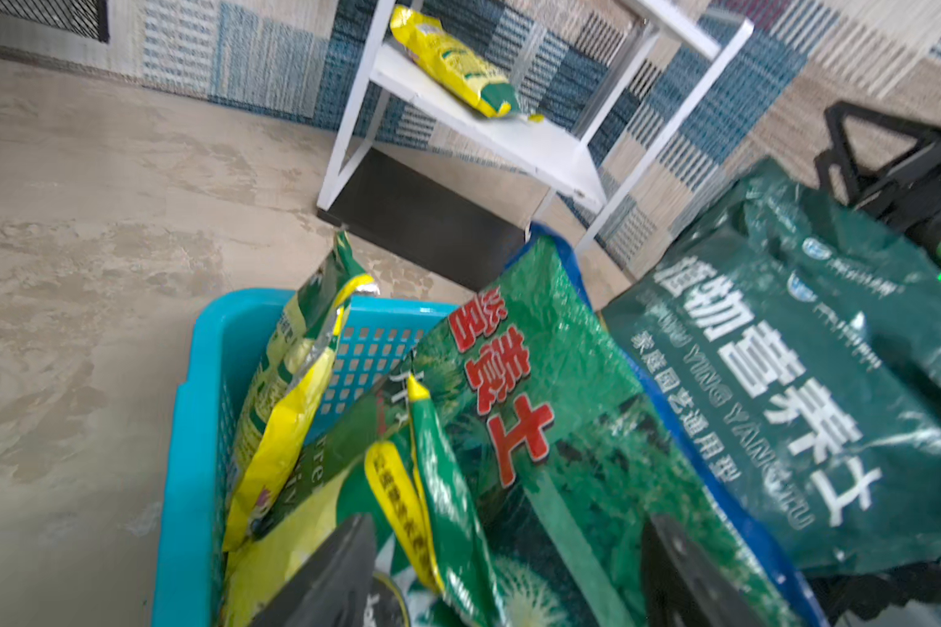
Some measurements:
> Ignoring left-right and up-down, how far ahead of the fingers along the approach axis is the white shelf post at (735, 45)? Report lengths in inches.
14.5 in
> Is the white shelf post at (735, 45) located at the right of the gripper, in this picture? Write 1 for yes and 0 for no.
1
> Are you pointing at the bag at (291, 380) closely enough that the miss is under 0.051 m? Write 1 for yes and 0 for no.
0
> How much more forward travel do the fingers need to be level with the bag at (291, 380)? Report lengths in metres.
0.091 m
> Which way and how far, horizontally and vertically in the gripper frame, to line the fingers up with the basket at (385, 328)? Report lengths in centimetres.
9.0 cm left, 6.4 cm down
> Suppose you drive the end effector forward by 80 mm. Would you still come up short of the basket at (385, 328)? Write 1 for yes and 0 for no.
1
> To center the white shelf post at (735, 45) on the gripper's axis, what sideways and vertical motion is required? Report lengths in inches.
8.0 in right, 4.4 in up
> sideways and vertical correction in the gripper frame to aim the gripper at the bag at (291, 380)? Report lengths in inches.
3.9 in left, 1.1 in down
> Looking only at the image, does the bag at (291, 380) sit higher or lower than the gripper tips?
higher
